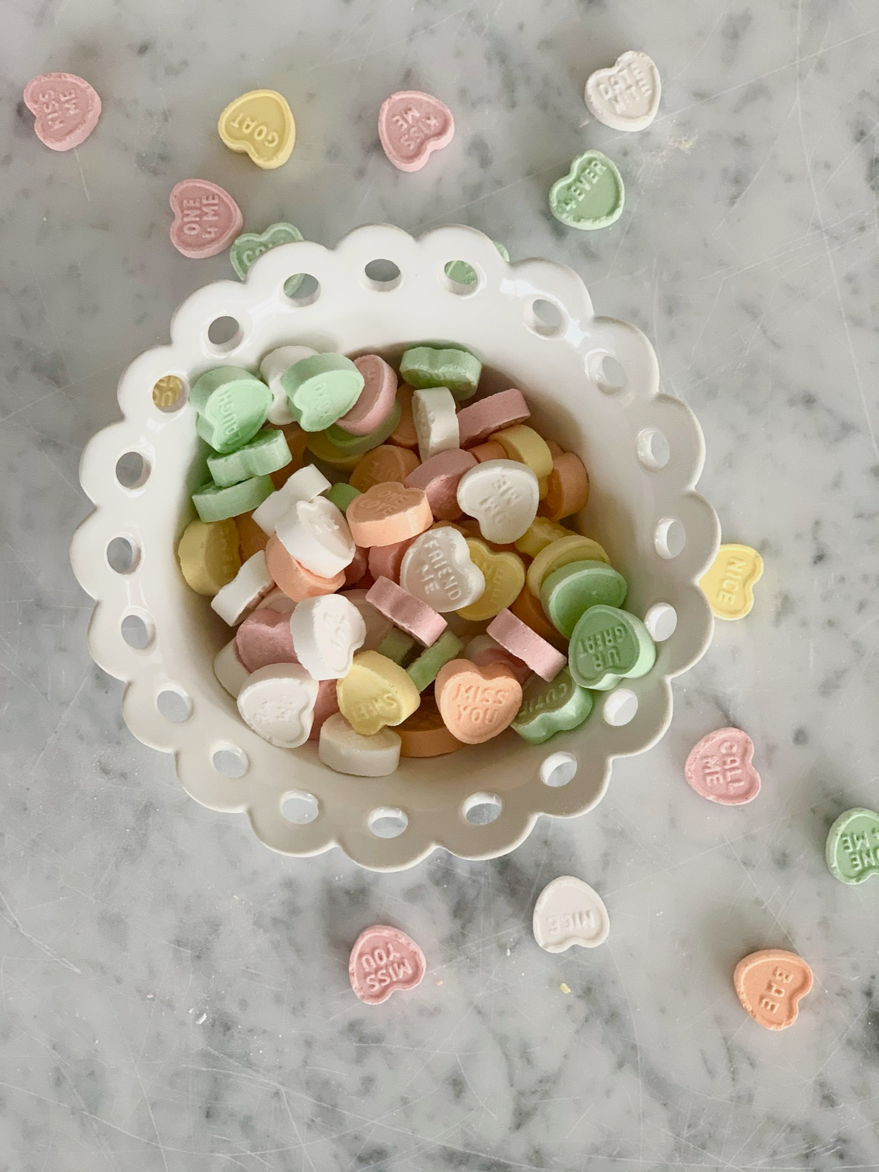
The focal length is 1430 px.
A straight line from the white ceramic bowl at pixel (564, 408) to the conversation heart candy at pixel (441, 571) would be 1.6 inches long.
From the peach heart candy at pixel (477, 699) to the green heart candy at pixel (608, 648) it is 1.1 inches.
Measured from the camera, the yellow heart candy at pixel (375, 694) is 10.8 inches away.
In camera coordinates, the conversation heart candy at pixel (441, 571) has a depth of 10.9 inches.
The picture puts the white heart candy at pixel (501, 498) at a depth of 11.0 inches.
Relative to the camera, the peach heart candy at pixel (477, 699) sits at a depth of 10.7 inches.
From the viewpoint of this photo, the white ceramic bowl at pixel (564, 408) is 11.1 inches away.
